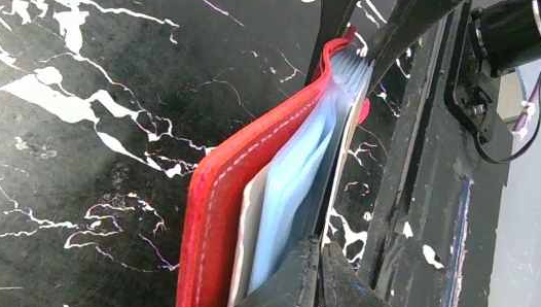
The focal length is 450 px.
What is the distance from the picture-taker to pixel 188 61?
0.222 metres

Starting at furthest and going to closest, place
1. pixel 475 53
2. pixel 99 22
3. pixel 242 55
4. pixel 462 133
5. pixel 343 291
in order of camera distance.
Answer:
pixel 475 53 → pixel 462 133 → pixel 242 55 → pixel 99 22 → pixel 343 291

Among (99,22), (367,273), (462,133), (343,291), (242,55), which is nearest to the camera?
(343,291)

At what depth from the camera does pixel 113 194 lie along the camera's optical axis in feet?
0.612

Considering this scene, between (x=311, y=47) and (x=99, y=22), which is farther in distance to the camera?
(x=311, y=47)

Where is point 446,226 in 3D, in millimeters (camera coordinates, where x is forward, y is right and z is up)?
(333, 139, -57)

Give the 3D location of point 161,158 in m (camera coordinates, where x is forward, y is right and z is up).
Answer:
(0.203, -0.047, -0.002)

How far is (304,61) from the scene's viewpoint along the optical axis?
0.889 feet

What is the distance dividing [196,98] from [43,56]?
64 mm

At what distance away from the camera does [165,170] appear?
0.202 metres

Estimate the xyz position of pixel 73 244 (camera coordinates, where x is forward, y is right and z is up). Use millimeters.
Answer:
(174, -73, -34)

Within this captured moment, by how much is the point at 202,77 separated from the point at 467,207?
248 millimetres

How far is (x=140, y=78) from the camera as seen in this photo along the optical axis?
205 millimetres

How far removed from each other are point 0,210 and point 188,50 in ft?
0.349

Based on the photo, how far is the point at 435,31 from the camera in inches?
14.86

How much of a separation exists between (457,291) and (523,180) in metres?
0.183

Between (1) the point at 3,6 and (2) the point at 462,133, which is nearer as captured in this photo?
(1) the point at 3,6

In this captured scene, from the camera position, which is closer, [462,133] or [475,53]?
[462,133]

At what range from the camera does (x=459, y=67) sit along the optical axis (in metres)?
0.379

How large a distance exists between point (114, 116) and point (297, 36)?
0.124 meters

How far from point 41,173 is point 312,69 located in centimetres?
11.3

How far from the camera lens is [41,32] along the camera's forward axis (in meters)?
0.185

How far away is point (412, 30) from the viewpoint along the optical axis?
16.5cm
